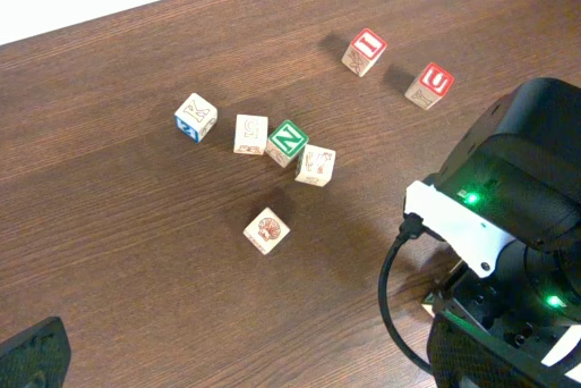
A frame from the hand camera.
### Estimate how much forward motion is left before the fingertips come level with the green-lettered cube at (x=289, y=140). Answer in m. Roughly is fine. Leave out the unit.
0.28

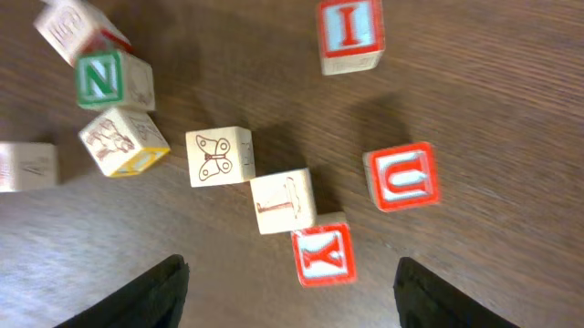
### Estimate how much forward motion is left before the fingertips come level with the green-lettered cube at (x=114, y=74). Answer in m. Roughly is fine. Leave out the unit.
0.10

